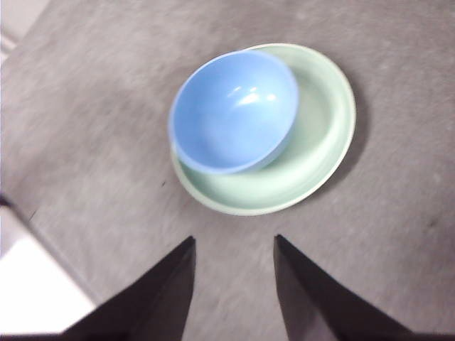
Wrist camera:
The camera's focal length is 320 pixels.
If the camera pans left, does the green plate at [323, 131] leave the frame earlier or later than whatever is at the centre right now?

earlier

If the green plate at [323, 131] is the target, which direction of camera turn would worsen the aim, left or right?

left

